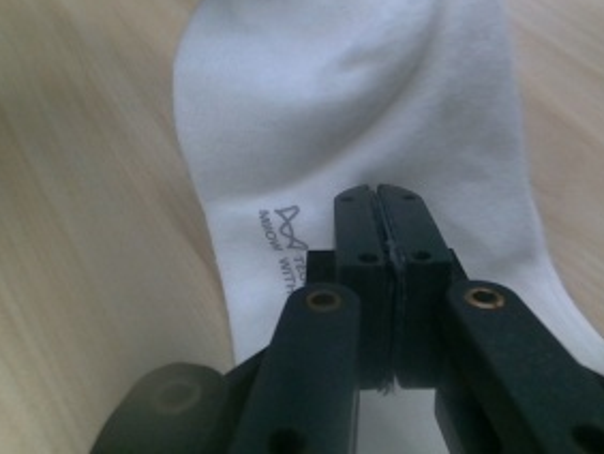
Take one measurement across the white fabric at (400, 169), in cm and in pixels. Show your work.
Physical size: about 7.7 cm
Edge pixels: (209, 219), (520, 139)
Apparent size = sqrt((520 - 209)^2 + (219 - 139)^2) = 321 px
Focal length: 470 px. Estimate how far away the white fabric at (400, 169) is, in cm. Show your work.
Depth = focal length * physical size / apparent size = 470 * 7.7 / 321 = 11.3 cm
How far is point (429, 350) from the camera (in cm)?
7.4
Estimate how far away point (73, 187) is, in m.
0.149
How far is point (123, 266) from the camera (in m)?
0.133
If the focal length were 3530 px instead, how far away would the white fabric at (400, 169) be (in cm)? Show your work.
Depth = focal length * physical size / apparent size = 3530 * 7.7 / 321 = 84.7 cm
